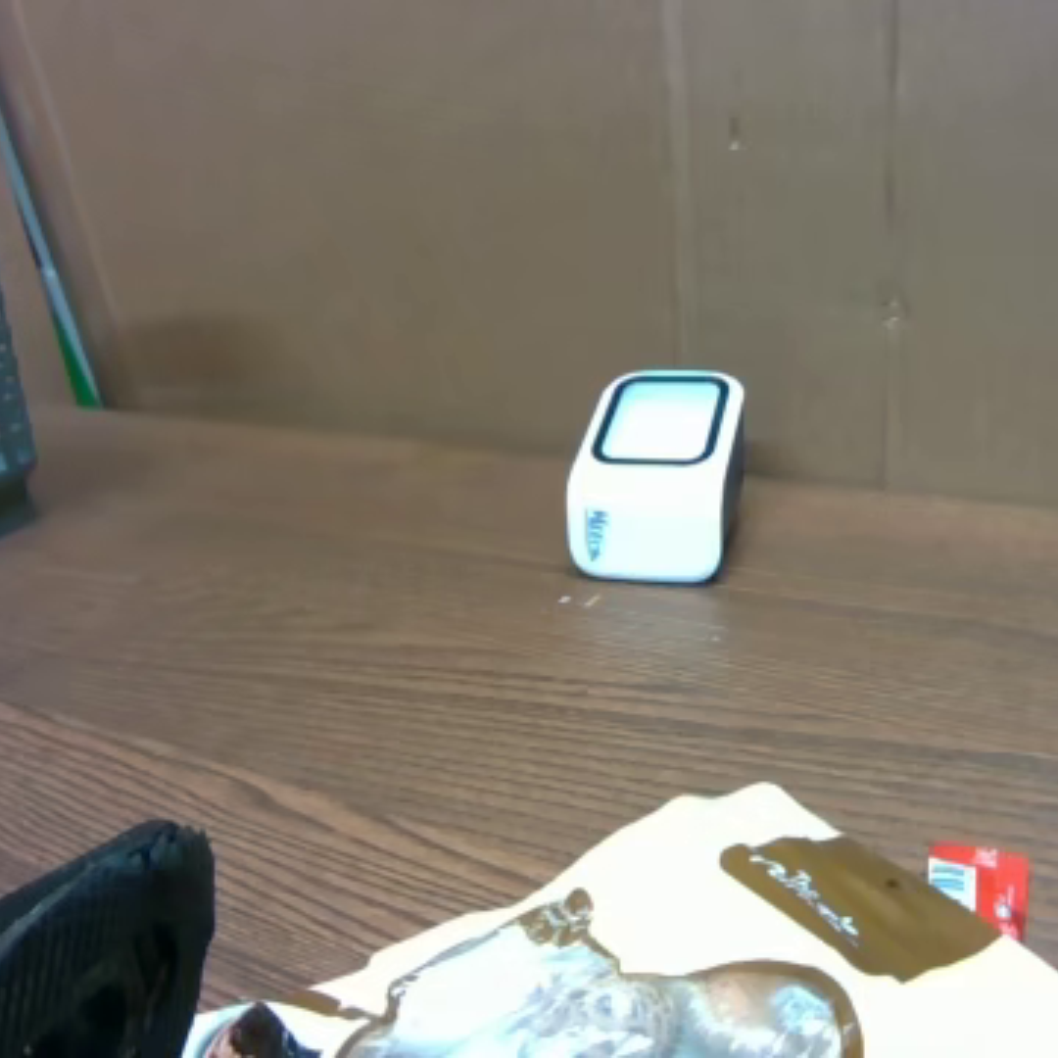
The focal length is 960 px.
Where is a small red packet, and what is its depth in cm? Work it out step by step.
Position in the image: (980, 877)
Edge pixels: (931, 886), (1028, 895)
Size in pixels = √((1028 - 931)² + (895 - 886)²) = 97 px
Real size ≈ 3.2 cm
Depth = focal length × real size / size in pixels = 960 × 3.2 / 97 = 31.7 cm
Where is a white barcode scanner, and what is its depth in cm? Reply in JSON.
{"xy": [653, 495], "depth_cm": 52.6}
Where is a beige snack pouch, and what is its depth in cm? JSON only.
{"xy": [730, 938], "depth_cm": 28.3}
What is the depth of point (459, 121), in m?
0.68
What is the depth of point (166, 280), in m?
0.90
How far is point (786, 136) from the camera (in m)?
0.58
